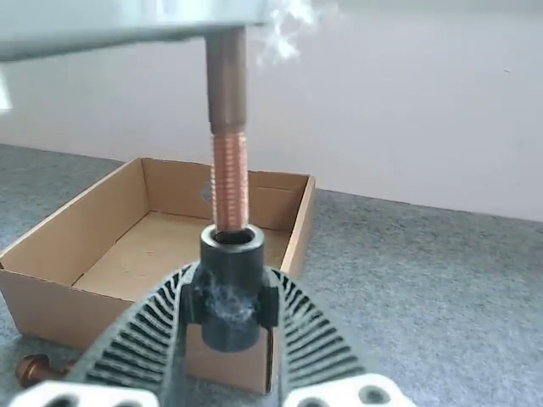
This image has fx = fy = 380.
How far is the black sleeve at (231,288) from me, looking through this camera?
roughly 106 mm
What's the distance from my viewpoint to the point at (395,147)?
roughly 429 mm
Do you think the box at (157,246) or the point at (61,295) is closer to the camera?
the point at (61,295)
